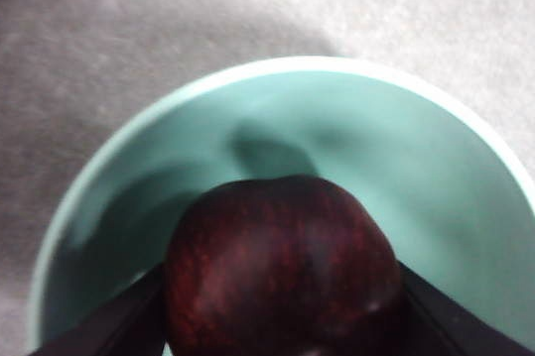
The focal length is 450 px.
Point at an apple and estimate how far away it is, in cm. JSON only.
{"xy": [285, 298], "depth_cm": 9.2}
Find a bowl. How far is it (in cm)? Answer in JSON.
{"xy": [453, 198], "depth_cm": 12.8}
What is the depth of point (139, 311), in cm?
9.7
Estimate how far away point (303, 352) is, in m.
0.089
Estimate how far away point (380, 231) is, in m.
0.111
